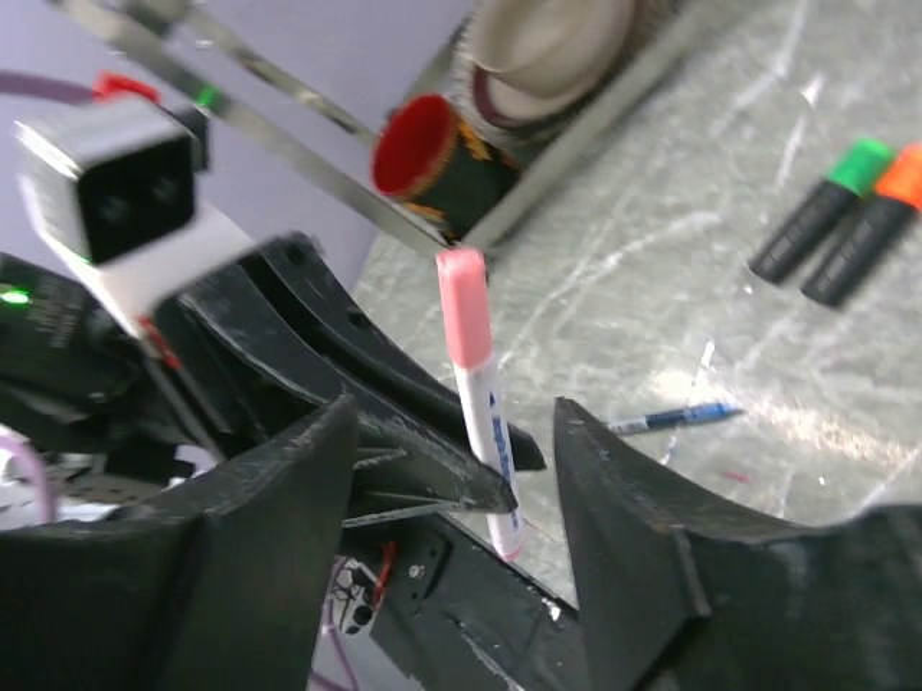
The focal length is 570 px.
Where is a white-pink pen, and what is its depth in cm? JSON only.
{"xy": [463, 267], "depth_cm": 14.2}
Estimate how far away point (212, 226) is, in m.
0.21
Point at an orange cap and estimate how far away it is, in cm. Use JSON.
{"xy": [901, 183], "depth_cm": 33.6}
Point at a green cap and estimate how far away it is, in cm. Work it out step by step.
Pixel: (866, 161)
Endpoints: (845, 187), (880, 141)
Size in the image = sqrt((880 - 845)^2 + (187 - 141)^2) = 58 px
True size ≈ 3.5 cm
Depth = focal length * true size / size in the image = 570 * 3.5 / 58 = 34.4 cm
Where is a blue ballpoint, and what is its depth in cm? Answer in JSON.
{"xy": [702, 413], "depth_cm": 37.8}
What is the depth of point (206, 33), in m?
0.53
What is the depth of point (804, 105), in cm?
41.5
